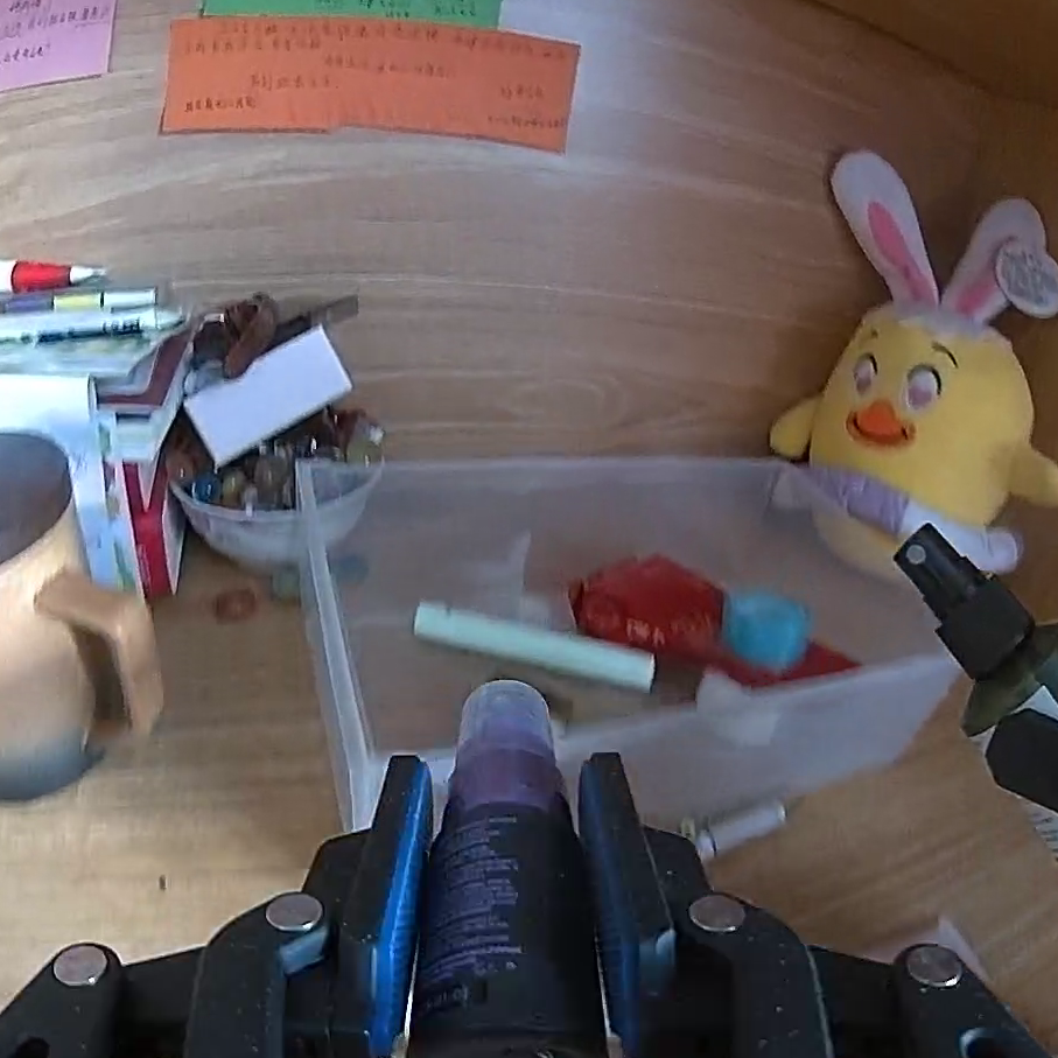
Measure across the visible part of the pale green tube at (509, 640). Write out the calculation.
True size ≈ 10.7 cm
Endpoints: (414, 618), (653, 674)
Apparent size = √((653 - 414)² + (674 - 618)²) = 245 px
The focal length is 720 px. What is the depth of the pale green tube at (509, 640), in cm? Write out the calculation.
Depth = focal length · true size / apparent size = 720 · 10.7 / 245 = 31.4 cm
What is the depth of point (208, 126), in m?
0.273
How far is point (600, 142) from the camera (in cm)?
33.3
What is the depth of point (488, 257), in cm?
36.0
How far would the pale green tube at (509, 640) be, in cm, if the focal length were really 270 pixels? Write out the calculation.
Depth = focal length · true size / apparent size = 270 · 10.7 / 245 = 11.8 cm
